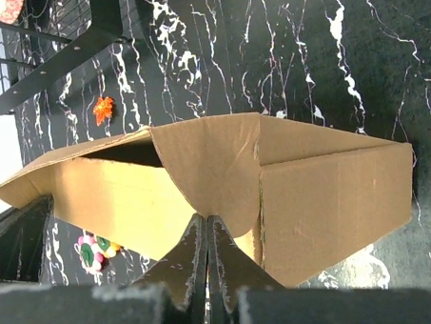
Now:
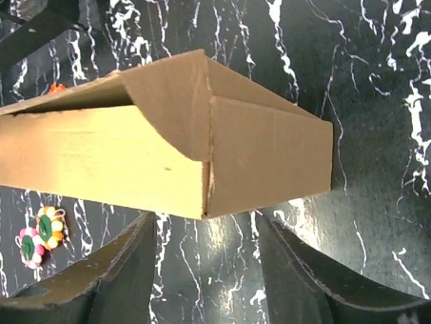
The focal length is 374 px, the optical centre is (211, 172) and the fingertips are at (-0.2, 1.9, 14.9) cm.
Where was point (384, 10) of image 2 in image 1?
out of view
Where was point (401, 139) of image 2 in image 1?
out of view
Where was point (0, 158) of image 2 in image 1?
[65, 197]
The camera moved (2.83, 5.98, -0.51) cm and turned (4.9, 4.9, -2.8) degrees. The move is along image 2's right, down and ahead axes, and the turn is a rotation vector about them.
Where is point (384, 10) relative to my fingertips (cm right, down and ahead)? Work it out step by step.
Same point in image 1: out of view, so can't triangulate
Depth by eye ≈ 30.3 cm
Right of the camera ≈ 14.2 cm
Down from the camera ≈ -13.3 cm
From the fingertips = (right, down, depth) − fingertips = (14.2, -13.3, 30.3) − (-0.2, 1.9, 14.9) = (14.4, -15.2, 15.4) cm
Is that point where the fingertips would close? no
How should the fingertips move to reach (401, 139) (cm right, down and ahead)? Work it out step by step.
Same point in image 1: out of view, so can't triangulate
Depth by eye ≈ 29.8 cm
Right of the camera ≈ 15.3 cm
Down from the camera ≈ -2.7 cm
From the fingertips = (right, down, depth) − fingertips = (15.3, -2.7, 29.8) − (-0.2, 1.9, 14.9) = (15.5, -4.6, 14.9) cm
Is that point where the fingertips would close? no
